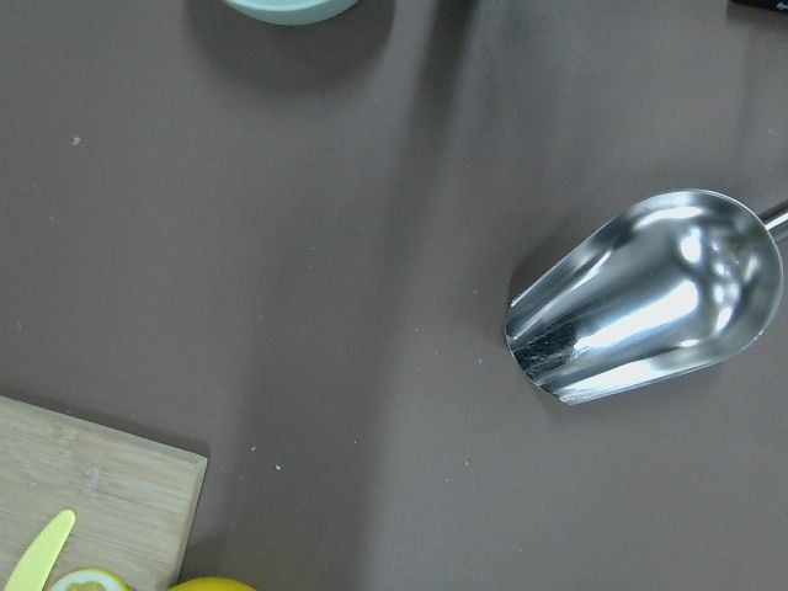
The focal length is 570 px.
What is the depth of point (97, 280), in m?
0.37
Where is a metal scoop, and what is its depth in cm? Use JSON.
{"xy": [671, 288], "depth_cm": 32.1}
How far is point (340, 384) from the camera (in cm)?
35.5
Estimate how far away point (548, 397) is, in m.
0.35
